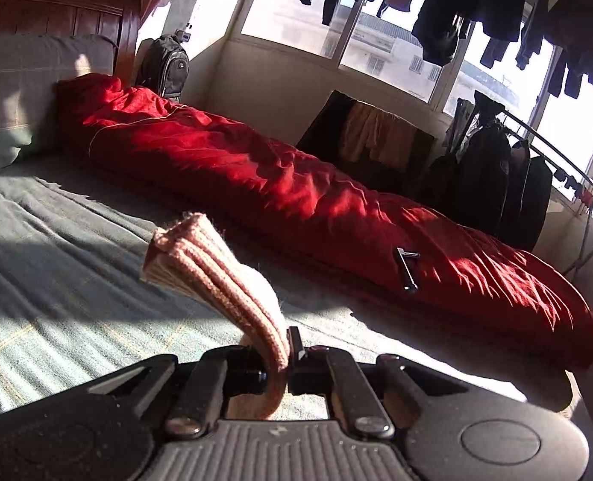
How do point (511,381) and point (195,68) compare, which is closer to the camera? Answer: Pretty sure it's point (511,381).
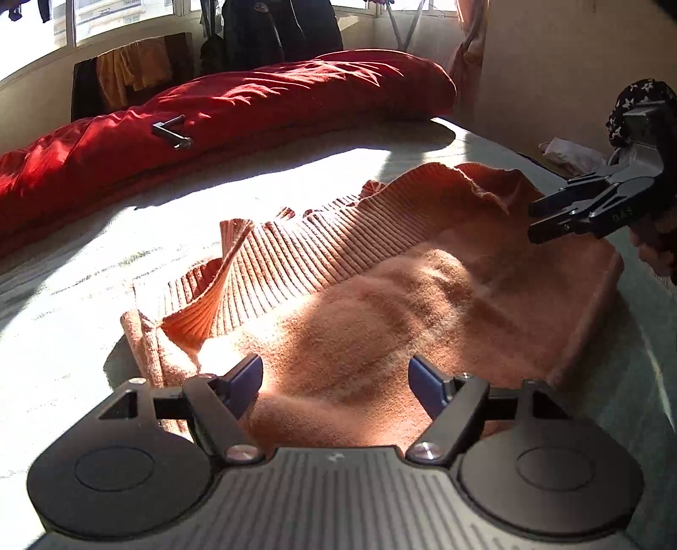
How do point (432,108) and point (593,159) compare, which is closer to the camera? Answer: Pretty sure it's point (432,108).
